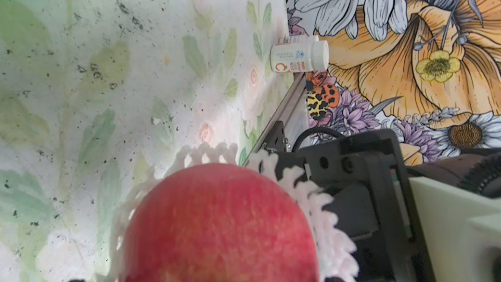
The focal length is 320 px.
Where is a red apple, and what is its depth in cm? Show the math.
Position in the image: (219, 272)
Edge pixels: (121, 276), (317, 279)
Size in the image = √((317 − 121)² + (279 − 276)²) = 196 px
True size ≈ 5.6 cm
Distance from the camera = focal length × true size ÷ size in the image = 320 × 5.6 ÷ 196 = 9.1 cm
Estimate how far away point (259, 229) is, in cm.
9.0
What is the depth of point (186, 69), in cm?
30.8
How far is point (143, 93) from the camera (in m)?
0.256
